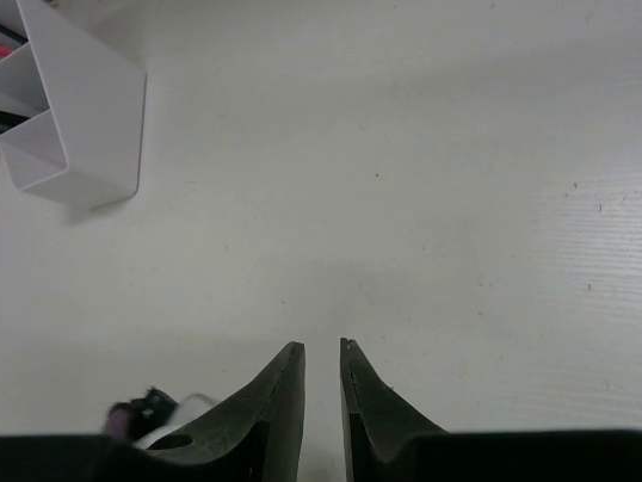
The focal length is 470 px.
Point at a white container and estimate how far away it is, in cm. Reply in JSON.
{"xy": [75, 154], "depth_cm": 40.5}
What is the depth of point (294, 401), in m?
0.110
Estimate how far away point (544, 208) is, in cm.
27.2
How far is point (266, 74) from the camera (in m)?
0.405
